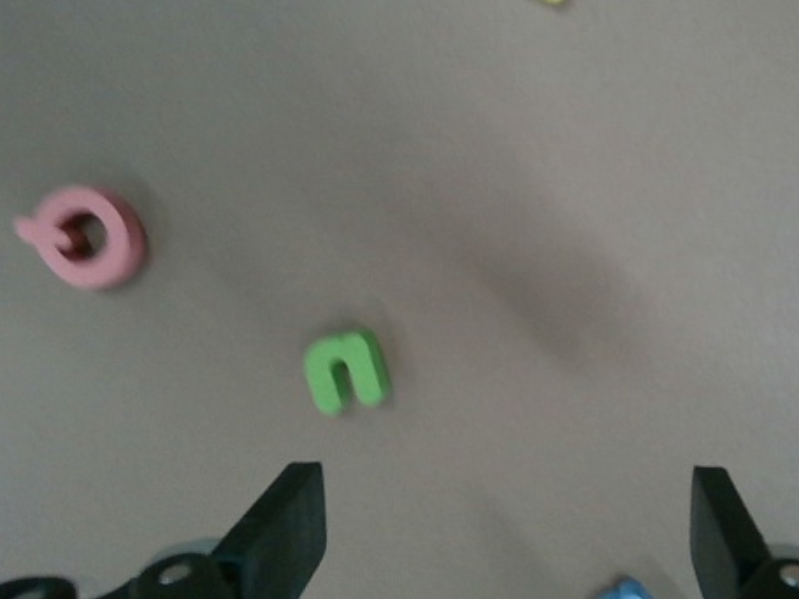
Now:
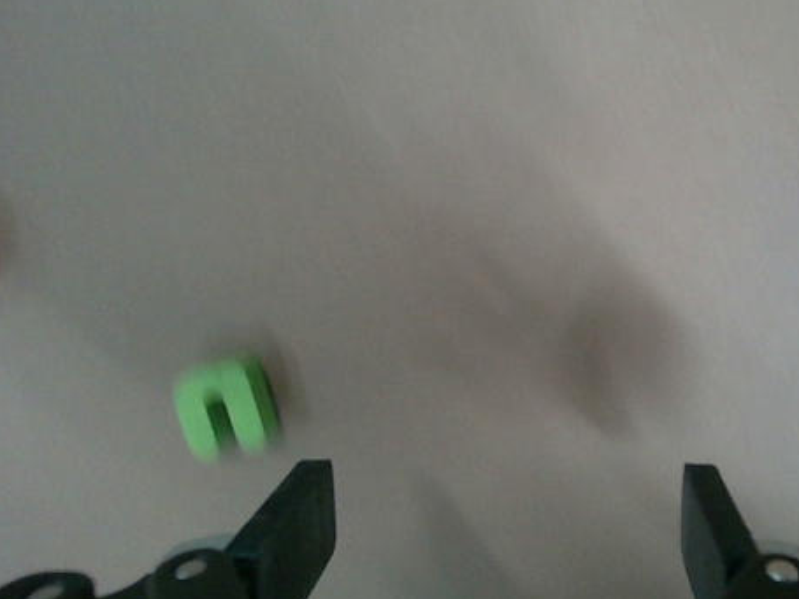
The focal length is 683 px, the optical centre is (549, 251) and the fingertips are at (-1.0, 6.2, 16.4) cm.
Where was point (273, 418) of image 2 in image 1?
[386, 380]
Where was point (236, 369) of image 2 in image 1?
[357, 340]
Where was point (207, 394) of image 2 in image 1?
[332, 361]
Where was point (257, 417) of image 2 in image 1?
[375, 378]
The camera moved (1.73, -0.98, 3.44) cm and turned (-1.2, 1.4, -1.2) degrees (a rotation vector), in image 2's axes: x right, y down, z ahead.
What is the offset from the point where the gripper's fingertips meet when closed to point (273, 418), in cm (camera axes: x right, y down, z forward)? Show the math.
In image 1: (386, 380)
Lens distortion: small
With the camera's turn undone = (386, 380) rotated by (1.2, -1.4, 1.2) degrees = (366, 362)
Parallax in x = 366 - 273 = 93 px
Pixels from centre = 366 - 549 = -183 px
Depth = (focal length * move right - pixels from centre * move ahead) / parallax = (683 * 1.73 - (-183) * 3.44) / 93 = (1181.59 - (-629.52)) / 93 = 1811.11 / 93 = 19.5 cm
Right of the camera = (x - centre x) * depth / focal length = (273 - 549) * 19.5 / 683 = -7.9 cm
Down from the camera = (y - centre y) * depth / focal length = (418 - 251) * 19.5 / 683 = 4.8 cm
Offset = (right, down, depth) - fingertips = (-7.9, 4.8, 19.5) - (-1.0, 6.2, 16.4) = (-6.9, -1.4, 3.1) cm
Would closing now pinch that exact spot? no
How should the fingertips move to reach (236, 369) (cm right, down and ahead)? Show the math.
In image 1: (357, 340)
Lens distortion: small
With the camera's turn undone = (357, 340) rotated by (1.2, -1.4, 1.2) degrees = (338, 322)
Parallax in x = 338 - 236 = 102 px
Pixels from centre = 338 - 549 = -211 px
Depth = (focal length * move right - pixels from centre * move ahead) / parallax = (683 * 1.73 - (-211) * 3.44) / 102 = (1181.59 - (-725.84)) / 102 = 1907.43 / 102 = 18.7 cm
Right of the camera = (x - centre x) * depth / focal length = (236 - 549) * 18.7 / 683 = -8.6 cm
Down from the camera = (y - centre y) * depth / focal length = (369 - 251) * 18.7 / 683 = 3.2 cm
Offset = (right, down, depth) - fingertips = (-8.6, 3.2, 18.7) - (-1.0, 6.2, 16.4) = (-7.6, -3.0, 2.3) cm
Would closing now pinch that exact spot? no
